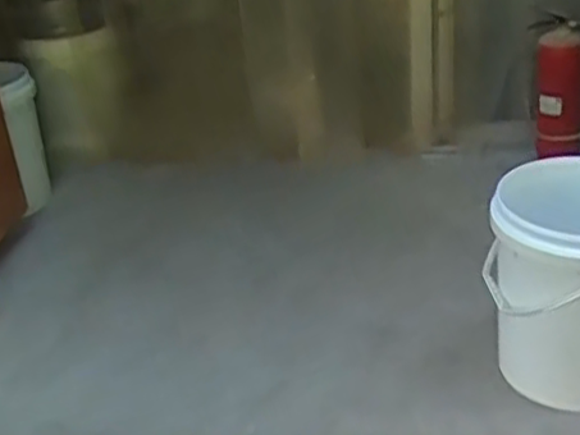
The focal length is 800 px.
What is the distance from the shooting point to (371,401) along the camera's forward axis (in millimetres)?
1771

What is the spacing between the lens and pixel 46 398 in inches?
62.00

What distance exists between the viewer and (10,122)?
1.870 metres

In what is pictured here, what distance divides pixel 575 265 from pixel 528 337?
0.601 feet

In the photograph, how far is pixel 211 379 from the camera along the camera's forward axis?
5.107 ft

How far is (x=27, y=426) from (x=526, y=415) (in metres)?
0.944

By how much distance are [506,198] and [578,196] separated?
0.121 m

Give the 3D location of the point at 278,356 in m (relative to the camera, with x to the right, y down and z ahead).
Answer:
(-0.024, 0.288, 1.664)

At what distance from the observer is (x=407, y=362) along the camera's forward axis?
1883 millimetres

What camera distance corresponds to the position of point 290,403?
1644mm

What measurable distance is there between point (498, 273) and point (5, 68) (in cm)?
133.1

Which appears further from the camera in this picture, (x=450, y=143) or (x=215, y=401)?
(x=450, y=143)

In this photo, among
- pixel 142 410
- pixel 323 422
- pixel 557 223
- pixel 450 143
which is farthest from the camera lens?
pixel 450 143

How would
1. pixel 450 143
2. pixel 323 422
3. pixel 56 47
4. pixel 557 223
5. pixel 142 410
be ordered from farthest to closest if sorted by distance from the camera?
1. pixel 450 143
2. pixel 56 47
3. pixel 323 422
4. pixel 142 410
5. pixel 557 223

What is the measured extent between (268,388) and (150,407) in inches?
9.22

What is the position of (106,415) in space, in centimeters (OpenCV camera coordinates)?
(-34.8, 37.7, 154.9)

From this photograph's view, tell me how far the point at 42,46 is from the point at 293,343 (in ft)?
3.288

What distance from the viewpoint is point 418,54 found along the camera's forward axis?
2.830 meters

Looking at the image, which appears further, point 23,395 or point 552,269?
point 23,395

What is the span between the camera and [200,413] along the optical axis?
5.072ft

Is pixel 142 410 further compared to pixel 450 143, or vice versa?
pixel 450 143

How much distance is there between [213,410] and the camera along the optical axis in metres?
1.546

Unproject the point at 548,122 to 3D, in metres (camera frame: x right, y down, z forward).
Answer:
(0.825, -0.305, 2.522)
